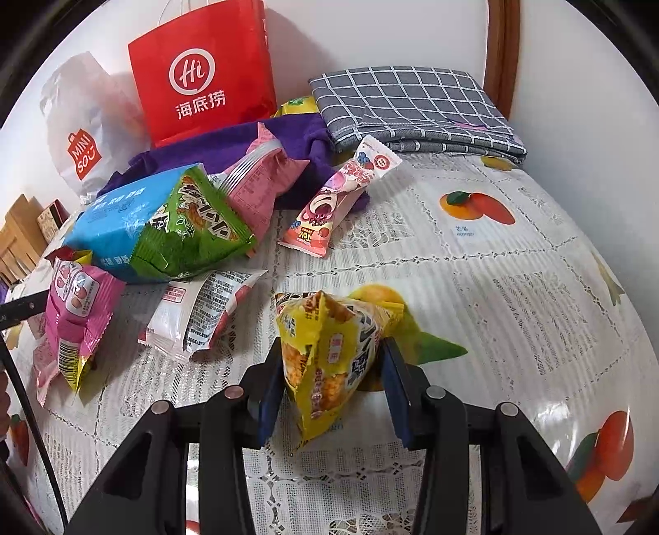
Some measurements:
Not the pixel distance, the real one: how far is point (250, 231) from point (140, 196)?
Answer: ~9.6 cm.
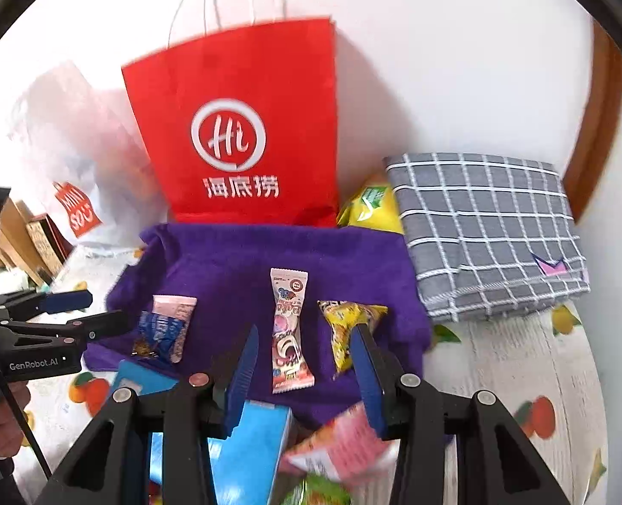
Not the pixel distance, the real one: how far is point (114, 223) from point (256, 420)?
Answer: ~32.6 cm.
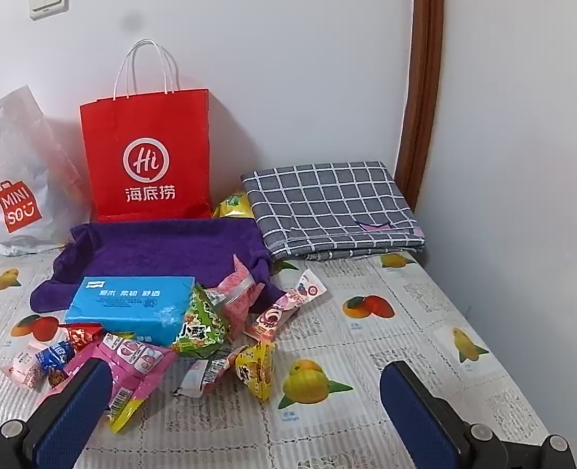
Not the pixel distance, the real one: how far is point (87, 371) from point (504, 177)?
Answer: ~64.6 cm.
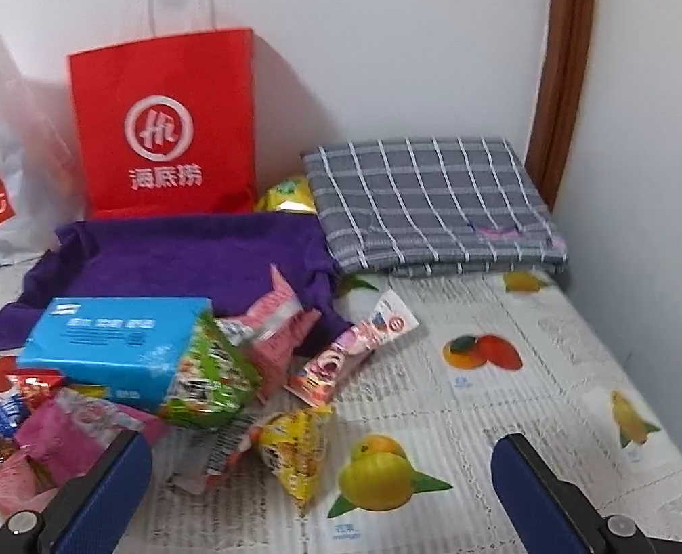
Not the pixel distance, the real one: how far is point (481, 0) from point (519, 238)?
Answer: ~36.8 cm.
